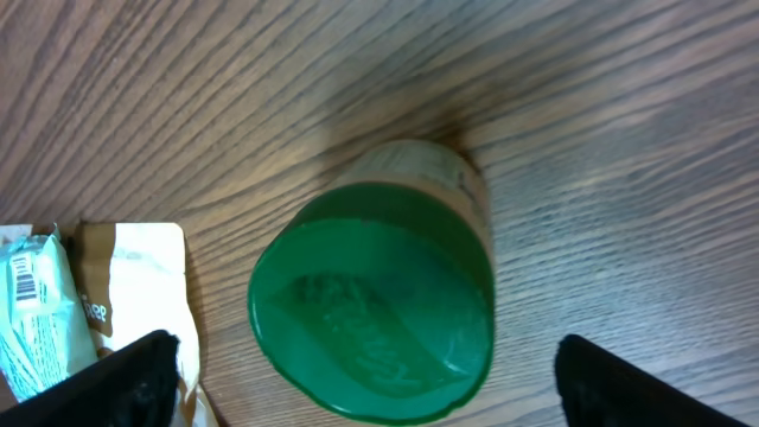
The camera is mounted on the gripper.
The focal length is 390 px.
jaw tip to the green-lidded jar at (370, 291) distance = 1.6 centimetres
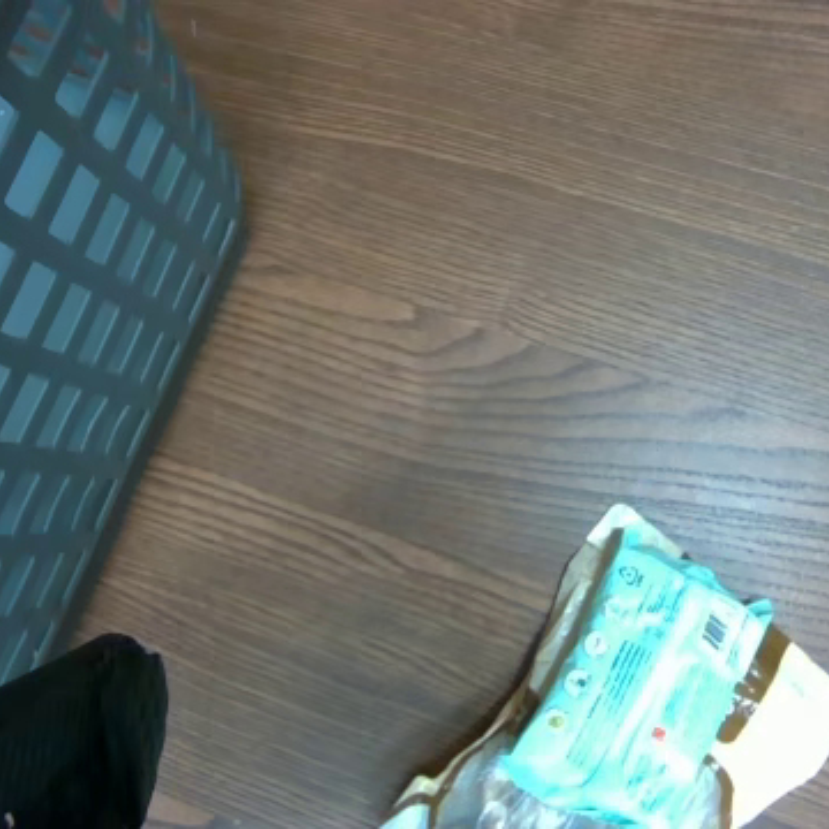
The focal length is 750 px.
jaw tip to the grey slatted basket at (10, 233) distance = 22.8 centimetres
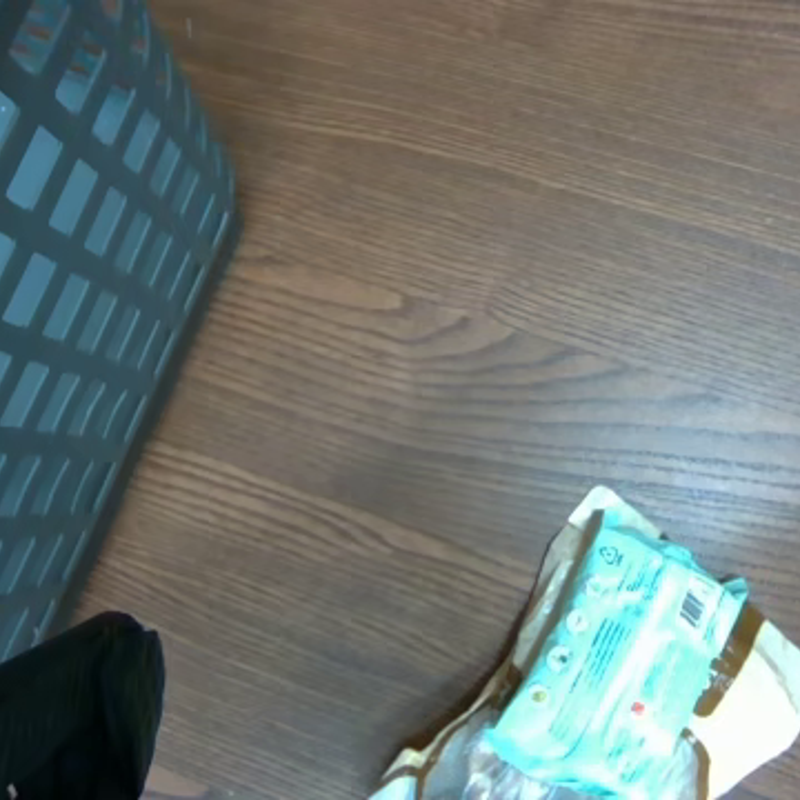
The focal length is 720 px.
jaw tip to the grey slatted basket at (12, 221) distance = 22.7 centimetres
